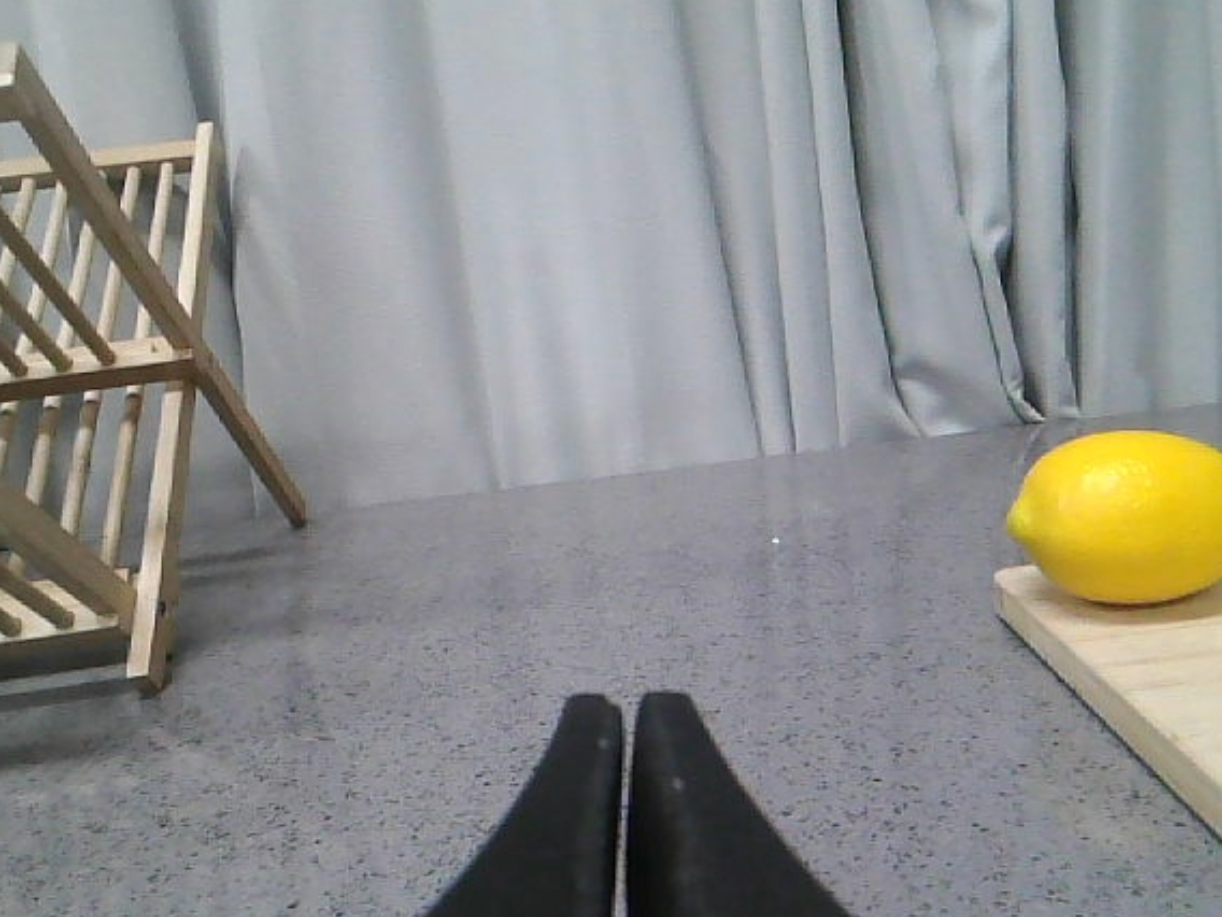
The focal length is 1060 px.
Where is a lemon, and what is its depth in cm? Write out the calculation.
Position in the image: (1137, 515)
Edge pixels: (1135, 431), (1135, 605)
Apparent size = 605 - 431 = 174 px
True size ≈ 6.4 cm
Distance from the camera = focal length · true size / apparent size = 1060 · 6.4 / 174 = 39.0 cm
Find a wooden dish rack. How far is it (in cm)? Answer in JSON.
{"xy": [57, 403], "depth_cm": 57.3}
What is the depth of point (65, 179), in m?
0.462
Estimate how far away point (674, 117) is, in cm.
73.2
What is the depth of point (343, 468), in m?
0.782
